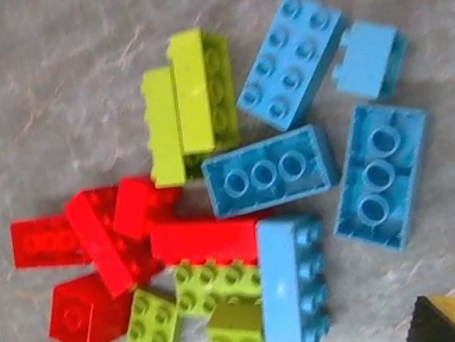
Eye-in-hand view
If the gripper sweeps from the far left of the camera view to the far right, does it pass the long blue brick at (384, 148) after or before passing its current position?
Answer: After
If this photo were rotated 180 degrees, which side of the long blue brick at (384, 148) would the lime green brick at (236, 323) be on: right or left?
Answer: Right
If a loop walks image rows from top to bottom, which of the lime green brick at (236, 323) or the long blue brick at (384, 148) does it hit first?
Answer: The long blue brick
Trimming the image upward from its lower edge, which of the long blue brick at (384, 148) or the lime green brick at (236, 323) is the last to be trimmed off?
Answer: The long blue brick
